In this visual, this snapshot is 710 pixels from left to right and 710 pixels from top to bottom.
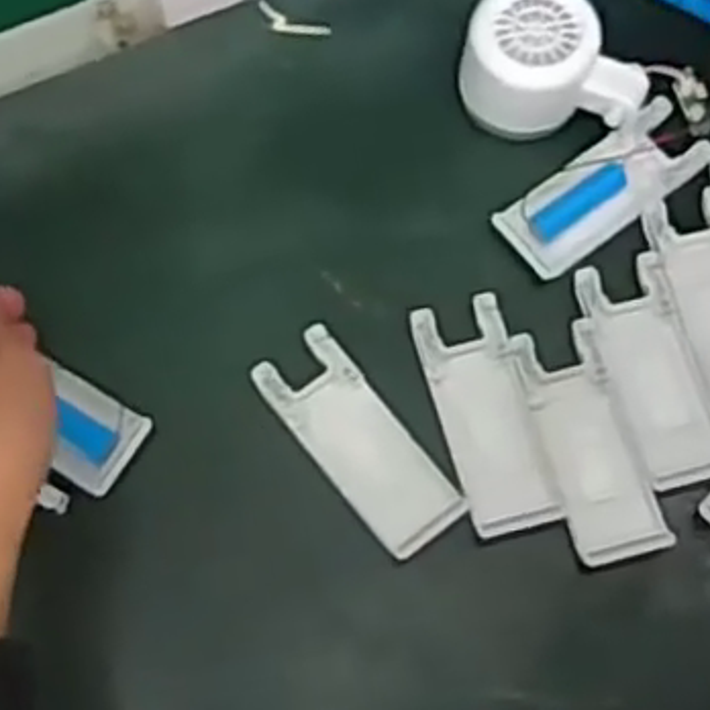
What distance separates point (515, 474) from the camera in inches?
21.39

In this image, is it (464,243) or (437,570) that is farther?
(464,243)

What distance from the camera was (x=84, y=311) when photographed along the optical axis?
1.847 feet

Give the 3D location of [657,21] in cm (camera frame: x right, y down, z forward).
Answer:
(15.1, -16.6, 63.2)

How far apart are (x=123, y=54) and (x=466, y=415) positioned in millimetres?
243

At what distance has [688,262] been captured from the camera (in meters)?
0.58

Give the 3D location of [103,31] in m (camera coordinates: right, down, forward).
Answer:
(-0.126, -0.162, 0.617)

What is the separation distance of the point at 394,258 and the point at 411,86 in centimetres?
10.3

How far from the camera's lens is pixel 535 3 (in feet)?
1.87

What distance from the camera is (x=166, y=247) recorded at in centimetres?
58.0

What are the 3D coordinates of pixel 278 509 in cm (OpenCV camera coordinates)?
(-3.3, 6.6, 53.4)

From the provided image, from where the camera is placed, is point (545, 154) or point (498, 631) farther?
point (545, 154)

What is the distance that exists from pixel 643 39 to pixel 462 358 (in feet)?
0.66

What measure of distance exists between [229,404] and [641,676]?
0.679ft

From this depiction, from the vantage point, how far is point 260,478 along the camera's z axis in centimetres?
53.7

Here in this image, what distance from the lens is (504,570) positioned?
53.1 cm

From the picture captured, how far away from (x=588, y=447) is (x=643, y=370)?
0.04 m

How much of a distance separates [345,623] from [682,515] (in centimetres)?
15.1

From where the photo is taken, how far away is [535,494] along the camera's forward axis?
0.54 m

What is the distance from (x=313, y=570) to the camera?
52.8 cm

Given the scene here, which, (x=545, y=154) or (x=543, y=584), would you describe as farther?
(x=545, y=154)
